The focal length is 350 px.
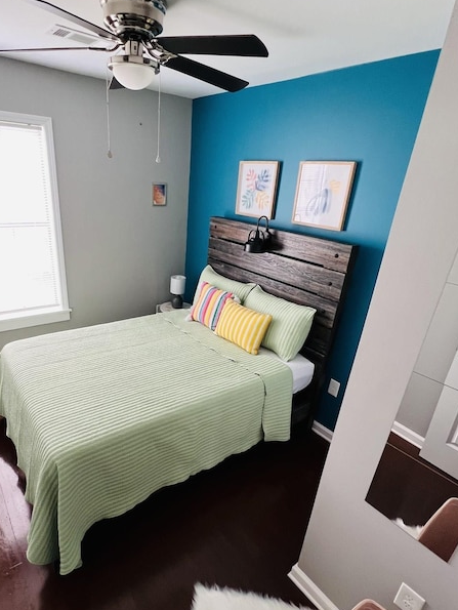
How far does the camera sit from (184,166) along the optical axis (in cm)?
377

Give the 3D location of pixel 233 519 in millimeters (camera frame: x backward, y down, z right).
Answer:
(-1927, 1263, 17)

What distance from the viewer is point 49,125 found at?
2.81 m

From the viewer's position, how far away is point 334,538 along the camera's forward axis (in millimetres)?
1500

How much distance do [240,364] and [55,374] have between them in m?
1.21

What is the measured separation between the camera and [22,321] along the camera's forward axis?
2.97 m

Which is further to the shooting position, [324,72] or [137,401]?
[324,72]

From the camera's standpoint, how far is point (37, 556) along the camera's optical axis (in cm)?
140

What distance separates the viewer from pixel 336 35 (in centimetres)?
196

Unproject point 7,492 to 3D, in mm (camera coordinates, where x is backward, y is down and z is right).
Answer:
(-1875, 1150, -1354)

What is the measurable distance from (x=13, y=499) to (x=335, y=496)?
5.93 ft

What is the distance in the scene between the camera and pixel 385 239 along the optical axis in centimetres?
240

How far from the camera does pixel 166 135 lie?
139 inches

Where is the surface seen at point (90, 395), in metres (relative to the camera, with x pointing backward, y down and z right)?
(-1.86, 0.52, -0.79)

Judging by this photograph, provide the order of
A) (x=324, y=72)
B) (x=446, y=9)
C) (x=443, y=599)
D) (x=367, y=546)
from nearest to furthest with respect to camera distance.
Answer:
(x=443, y=599) < (x=367, y=546) < (x=446, y=9) < (x=324, y=72)

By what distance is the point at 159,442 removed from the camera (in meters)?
1.74

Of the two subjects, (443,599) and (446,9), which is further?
(446,9)

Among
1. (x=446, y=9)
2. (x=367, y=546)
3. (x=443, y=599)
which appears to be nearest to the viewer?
(x=443, y=599)

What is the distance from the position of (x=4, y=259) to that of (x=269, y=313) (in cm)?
229

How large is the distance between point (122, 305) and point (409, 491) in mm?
3091

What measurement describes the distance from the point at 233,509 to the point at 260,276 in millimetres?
1810

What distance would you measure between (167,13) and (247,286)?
180 cm

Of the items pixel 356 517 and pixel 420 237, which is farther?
pixel 356 517
